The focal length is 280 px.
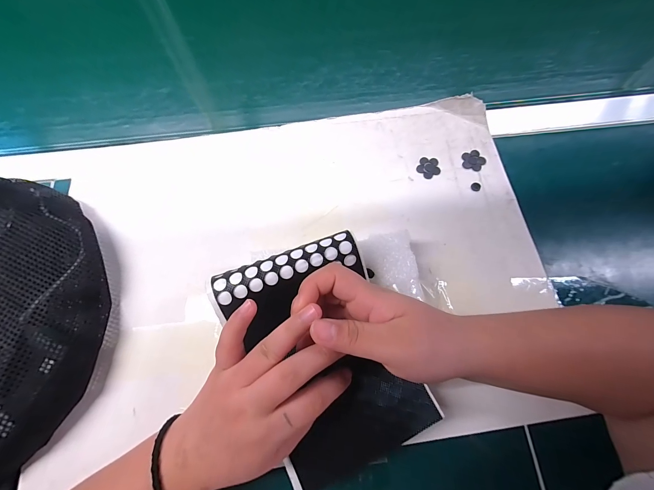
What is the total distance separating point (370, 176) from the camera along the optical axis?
1.044 feet

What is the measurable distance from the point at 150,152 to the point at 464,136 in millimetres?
374

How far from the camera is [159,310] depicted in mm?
272

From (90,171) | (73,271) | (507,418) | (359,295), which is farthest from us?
(90,171)

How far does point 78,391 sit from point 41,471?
6.9cm

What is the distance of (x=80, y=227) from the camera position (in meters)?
0.283

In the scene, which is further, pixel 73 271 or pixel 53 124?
pixel 53 124

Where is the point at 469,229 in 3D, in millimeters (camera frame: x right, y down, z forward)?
(151, -17, 295)

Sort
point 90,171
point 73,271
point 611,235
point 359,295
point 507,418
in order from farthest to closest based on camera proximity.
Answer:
point 90,171, point 611,235, point 73,271, point 507,418, point 359,295

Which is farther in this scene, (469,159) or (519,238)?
(469,159)

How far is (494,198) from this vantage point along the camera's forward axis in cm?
30.7

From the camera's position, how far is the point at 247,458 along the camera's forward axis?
0.553ft

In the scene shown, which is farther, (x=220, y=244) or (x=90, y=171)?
(x=90, y=171)

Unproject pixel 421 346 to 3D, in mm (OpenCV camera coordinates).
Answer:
(54, 58, 159)

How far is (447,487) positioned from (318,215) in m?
0.262

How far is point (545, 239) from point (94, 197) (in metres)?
0.506

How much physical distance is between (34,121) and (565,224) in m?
0.651

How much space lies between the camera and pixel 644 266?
0.283m

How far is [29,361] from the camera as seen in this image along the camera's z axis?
0.225 metres

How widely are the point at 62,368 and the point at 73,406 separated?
4.2 centimetres

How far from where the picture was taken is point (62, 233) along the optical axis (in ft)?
0.899

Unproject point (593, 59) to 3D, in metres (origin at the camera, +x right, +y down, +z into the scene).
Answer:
(0.349, -0.242, 0.365)

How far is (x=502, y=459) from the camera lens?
0.233m
